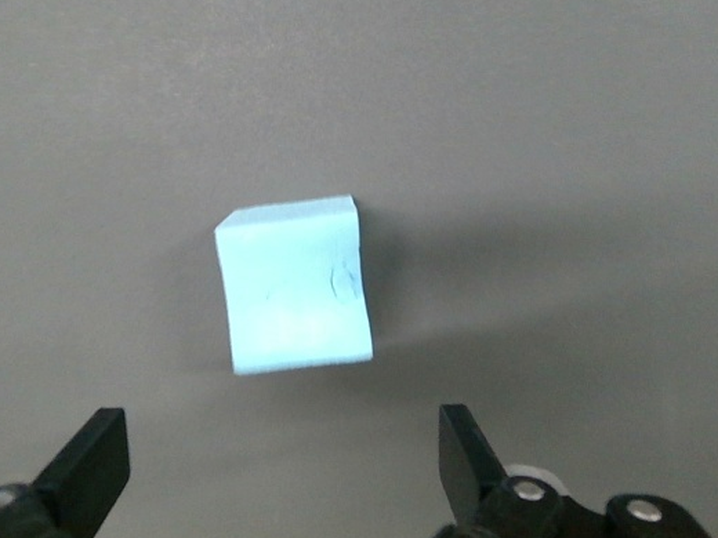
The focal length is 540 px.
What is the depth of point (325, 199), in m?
0.263
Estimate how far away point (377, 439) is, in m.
0.287
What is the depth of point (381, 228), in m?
0.268
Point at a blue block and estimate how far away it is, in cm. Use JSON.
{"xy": [294, 287], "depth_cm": 20.1}
